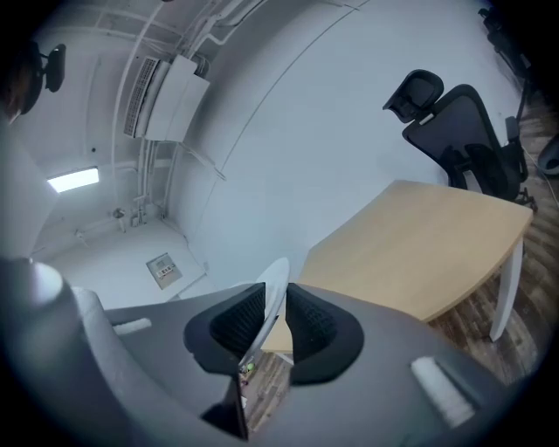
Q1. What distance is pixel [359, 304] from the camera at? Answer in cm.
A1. 6.4

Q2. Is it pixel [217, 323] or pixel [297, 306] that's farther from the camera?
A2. pixel [297, 306]

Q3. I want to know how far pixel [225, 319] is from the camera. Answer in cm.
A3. 5.7

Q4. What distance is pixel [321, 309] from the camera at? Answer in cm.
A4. 6.3

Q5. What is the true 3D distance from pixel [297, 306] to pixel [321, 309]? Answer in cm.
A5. 2.6

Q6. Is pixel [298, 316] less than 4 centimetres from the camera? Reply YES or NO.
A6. NO

